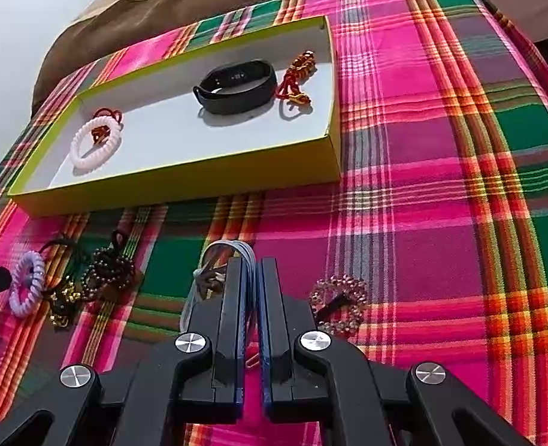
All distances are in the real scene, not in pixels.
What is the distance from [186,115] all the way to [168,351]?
0.249 metres

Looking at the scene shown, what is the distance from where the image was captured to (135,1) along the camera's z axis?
2.594ft

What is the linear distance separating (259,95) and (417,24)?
154mm

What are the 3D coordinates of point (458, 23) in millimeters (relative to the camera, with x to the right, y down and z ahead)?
(160, -161, 249)

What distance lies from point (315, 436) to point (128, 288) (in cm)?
13.6

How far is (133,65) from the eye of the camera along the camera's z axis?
16.63 inches

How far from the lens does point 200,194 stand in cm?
22.2

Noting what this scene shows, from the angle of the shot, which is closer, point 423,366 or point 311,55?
point 423,366

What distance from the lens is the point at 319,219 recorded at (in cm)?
19.1

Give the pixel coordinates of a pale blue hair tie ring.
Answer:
(209, 255)

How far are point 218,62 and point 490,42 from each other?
0.231 metres

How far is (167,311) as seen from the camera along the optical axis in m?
0.187

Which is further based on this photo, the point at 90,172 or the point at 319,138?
the point at 90,172

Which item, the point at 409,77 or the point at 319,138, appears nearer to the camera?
the point at 319,138

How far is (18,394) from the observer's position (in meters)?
0.178

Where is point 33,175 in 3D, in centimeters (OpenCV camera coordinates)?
(-22.5, -3.8, 29.2)

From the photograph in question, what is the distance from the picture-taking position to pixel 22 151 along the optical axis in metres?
0.393

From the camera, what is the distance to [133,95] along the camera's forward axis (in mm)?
336

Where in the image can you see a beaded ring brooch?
(338, 302)
